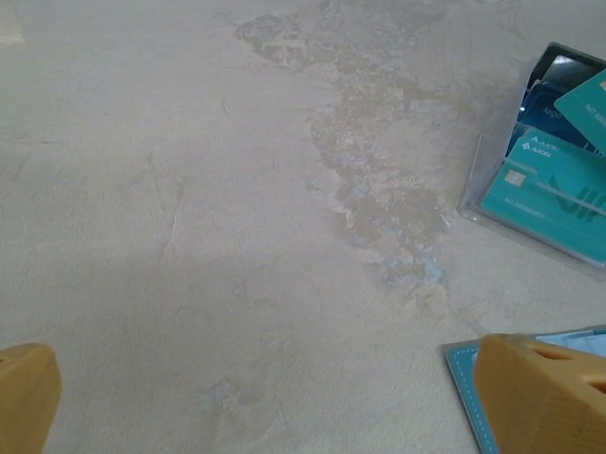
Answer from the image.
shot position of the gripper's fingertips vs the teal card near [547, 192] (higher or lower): lower
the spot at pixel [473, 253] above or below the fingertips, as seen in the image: above
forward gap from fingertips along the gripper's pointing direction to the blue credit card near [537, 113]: 219 millimeters
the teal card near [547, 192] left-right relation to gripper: right
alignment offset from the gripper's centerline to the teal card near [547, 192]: 192 millimeters to the right, 45 millimeters down
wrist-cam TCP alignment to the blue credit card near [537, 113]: 191 millimeters to the right and 1 millimeter up
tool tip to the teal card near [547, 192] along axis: 187 millimeters
